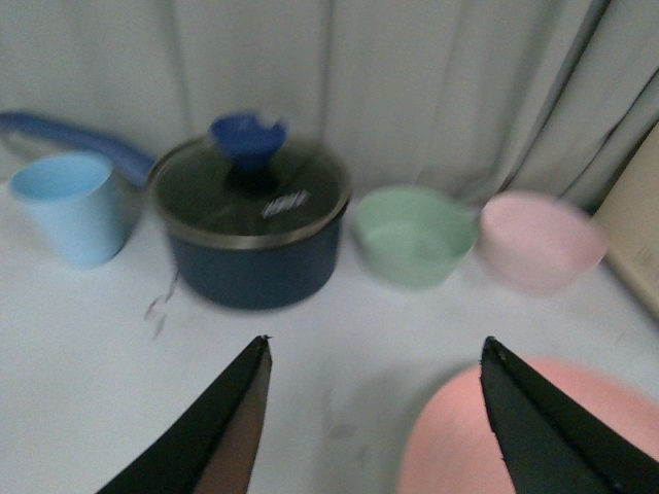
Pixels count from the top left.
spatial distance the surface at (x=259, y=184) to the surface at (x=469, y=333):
0.220 m
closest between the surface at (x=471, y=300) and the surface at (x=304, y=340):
the surface at (x=304, y=340)
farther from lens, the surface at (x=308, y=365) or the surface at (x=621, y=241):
the surface at (x=621, y=241)
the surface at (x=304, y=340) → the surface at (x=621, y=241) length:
0.348 m
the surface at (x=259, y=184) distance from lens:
0.333 m
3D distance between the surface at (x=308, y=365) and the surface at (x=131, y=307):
0.162 m
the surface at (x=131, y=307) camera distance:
0.351 m
